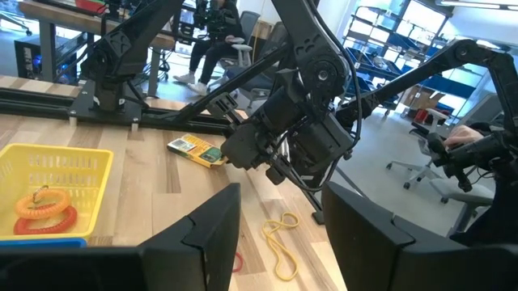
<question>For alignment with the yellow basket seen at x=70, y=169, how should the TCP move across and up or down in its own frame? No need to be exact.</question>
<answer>Left 10 in, then down 4 in</answer>
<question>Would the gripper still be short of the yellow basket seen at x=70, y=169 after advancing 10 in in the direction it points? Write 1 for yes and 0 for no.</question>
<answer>0</answer>
